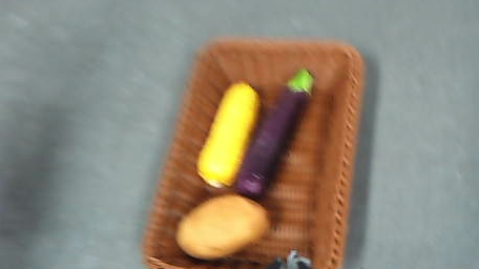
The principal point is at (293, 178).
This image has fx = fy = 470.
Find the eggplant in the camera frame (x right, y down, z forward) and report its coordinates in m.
(-0.024, -0.044, 0.523)
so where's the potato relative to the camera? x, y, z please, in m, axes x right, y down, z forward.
(-0.066, 0.045, 0.459)
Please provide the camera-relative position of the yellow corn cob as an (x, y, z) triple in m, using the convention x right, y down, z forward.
(-0.076, -0.028, 0.515)
